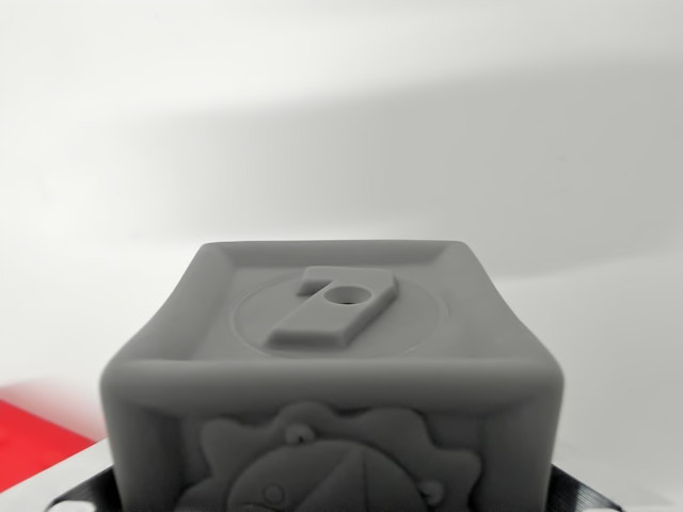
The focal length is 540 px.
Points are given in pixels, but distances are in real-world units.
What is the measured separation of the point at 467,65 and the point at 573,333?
4.28 inches

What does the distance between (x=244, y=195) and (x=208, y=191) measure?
0.043 feet

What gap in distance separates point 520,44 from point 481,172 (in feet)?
0.143

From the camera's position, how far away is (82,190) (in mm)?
197

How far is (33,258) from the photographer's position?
0.204m

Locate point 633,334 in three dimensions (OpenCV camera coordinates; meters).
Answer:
(0.110, 0.030, 0.211)

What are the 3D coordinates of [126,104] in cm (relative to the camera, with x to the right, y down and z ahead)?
(-7.7, -5.3, 18.8)

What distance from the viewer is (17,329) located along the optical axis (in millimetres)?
212

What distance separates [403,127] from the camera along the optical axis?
0.620ft

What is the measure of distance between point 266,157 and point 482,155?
77 millimetres

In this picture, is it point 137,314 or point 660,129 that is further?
point 137,314

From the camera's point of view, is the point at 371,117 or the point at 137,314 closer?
the point at 371,117

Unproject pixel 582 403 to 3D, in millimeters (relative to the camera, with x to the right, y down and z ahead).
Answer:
(93, 59, 219)

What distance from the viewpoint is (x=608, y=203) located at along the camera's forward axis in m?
0.196

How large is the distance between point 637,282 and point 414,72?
114mm

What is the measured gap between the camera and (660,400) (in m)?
0.218

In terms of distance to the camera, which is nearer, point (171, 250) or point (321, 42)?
point (321, 42)

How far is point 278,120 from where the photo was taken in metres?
0.189

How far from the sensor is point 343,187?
0.195 m

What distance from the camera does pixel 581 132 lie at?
0.621ft
